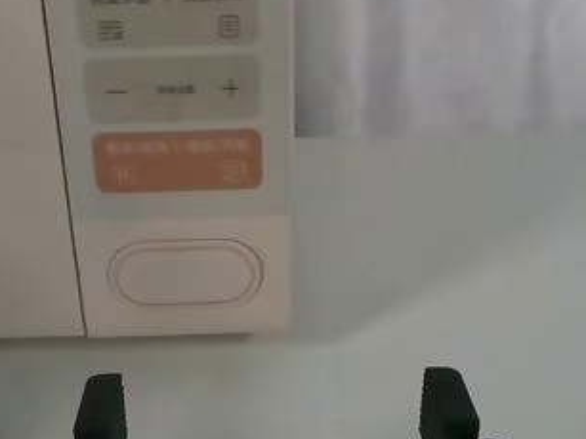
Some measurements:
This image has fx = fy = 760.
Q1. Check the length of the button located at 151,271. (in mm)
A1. Approximately 56 millimetres.

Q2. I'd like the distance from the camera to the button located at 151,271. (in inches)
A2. Maybe 11 inches.

